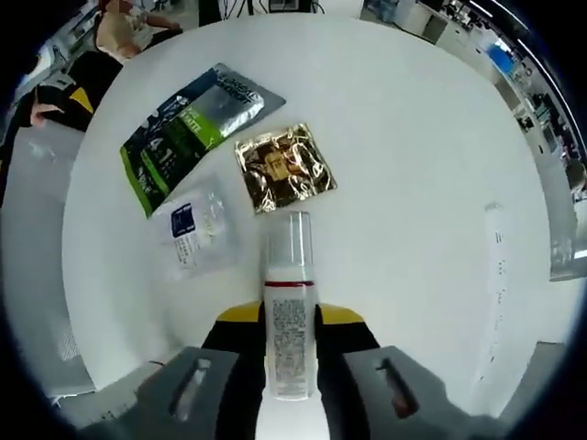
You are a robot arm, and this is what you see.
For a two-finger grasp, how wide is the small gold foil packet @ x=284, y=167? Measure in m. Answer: 0.061
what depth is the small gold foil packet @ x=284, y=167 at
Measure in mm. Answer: 141
